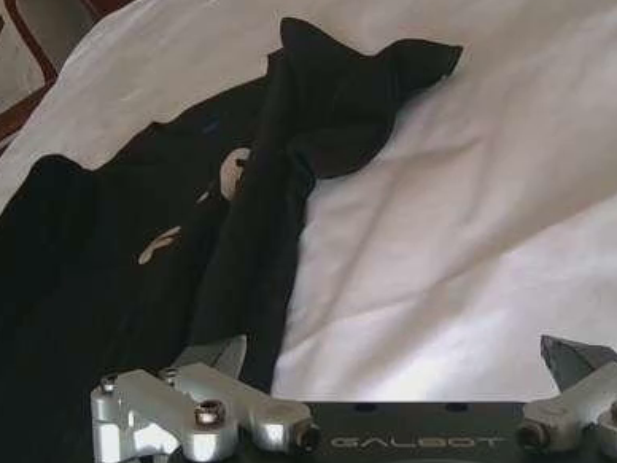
[request] Find the distance between the spot at 107,354 and the camera. A rough figure will do. Answer in a sentence.
[reply] From the look of it, the spot at 107,354 is 447 mm from the camera.
[request] Estimate the camera's range to the spot at 388,151. A rough figure will do. Answer in a sentence.
[reply] The distance from the camera to the spot at 388,151 is 418 mm.
[request] Estimate how far from the lens the spot at 148,99 is. A rough figure will do. Answer in a sentence.
[reply] In this image, the depth of the spot at 148,99 is roughly 870 mm.
[request] Give me the depth of the spot at 603,293. A rough figure will do. Answer in a sentence.
[reply] The spot at 603,293 has a depth from the camera of 259 mm.
[request] camera to the spot at 0,85 distance pls
A rough figure will do. Answer in a sentence.
[reply] The distance from the camera to the spot at 0,85 is 3658 mm.
[request] If you stretched a string from the spot at 107,354 straight to the spot at 0,85, how long would it be? A rough figure will do. Answer in a sentence.
[reply] The distance of the spot at 107,354 from the spot at 0,85 is about 3705 mm.
[request] how far the spot at 388,151 from the spot at 603,293
A rough figure will do. Answer in a sentence.
[reply] The estimated distance from the spot at 603,293 to the spot at 388,151 is 193 mm.
[request] Tell me the distance from the viewpoint to the spot at 58,3. A rough figure will do. Answer in a sentence.
[reply] Along the camera's viewing axis, the spot at 58,3 is 3100 mm out.
